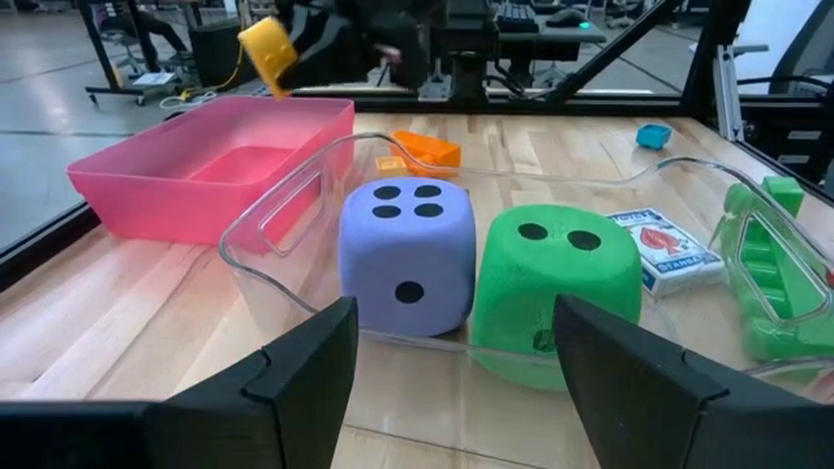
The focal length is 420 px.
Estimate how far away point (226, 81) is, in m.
4.481
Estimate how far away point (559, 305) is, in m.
0.103
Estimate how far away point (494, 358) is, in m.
0.238
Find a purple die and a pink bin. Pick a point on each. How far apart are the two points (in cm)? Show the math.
Purple die: pixel (407, 229), depth ≈ 23.3 cm
Pink bin: pixel (172, 183), depth ≈ 33.2 cm
Offset across the image ≈ 19.3 cm
Depth offset = 33.2 - 23.3 = 9.9 cm
Straight-line distance = sqrt(offset across the image^2 + depth offset^2) = sqrt(19.3^2 + 9.9^2) = 21.7 cm
